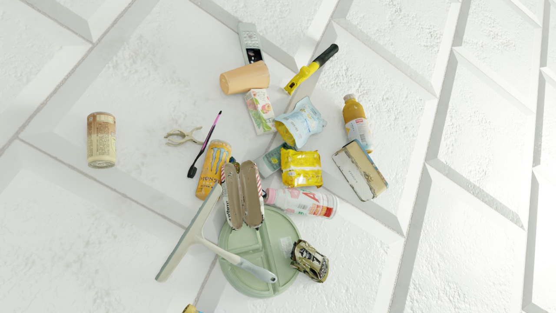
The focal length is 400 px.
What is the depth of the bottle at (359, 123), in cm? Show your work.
Edge pixels: (353, 94), (364, 149)
Physical size parallel to the image plane ≈ 17.0 cm
Size in the image = √((364 − 353)² + (149 − 94)²) = 56 px
Depth = focal length × physical size ÷ size in the image = 400 × 17.0 ÷ 56 = 121.4 cm
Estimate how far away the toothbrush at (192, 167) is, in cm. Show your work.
Edge pixels: (219, 111), (189, 178)
Physical size parallel to the image plane ≈ 18.0 cm
Size in the image = √((219 − 189)² + (178 − 111)²) = 73 px
Depth = focal length × physical size ÷ size in the image = 400 × 18.0 ÷ 73 = 98.6 cm
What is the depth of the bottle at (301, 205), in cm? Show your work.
Edge pixels: (263, 194), (337, 206)
Physical size parallel to the image plane ≈ 19.6 cm
Size in the image = √((337 − 263)² + (206 − 194)²) = 75 px
Depth = focal length × physical size ÷ size in the image = 400 × 19.6 ÷ 75 = 104.5 cm
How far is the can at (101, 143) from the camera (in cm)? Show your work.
Edge pixels: (101, 111), (101, 168)
Physical size parallel to the image plane ≈ 12.4 cm
Size in the image = 168 − 111 = 57 px
Depth = focal length × physical size ÷ size in the image = 400 × 12.4 ÷ 57 = 87.0 cm
